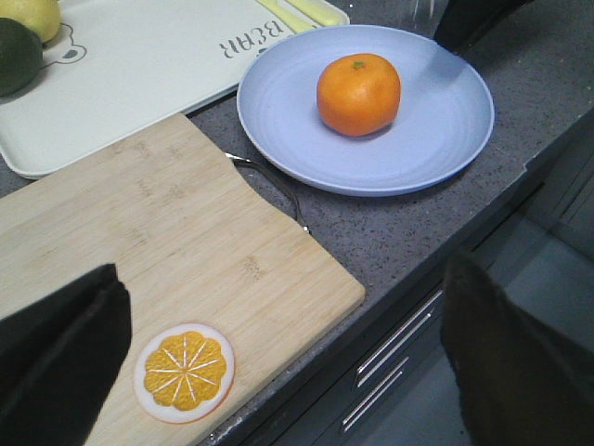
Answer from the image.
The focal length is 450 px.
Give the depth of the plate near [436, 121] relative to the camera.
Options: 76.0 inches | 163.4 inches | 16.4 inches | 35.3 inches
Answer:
16.4 inches
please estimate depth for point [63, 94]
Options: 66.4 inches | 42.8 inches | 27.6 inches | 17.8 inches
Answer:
17.8 inches
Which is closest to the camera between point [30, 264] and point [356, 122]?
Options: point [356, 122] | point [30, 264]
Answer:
point [30, 264]
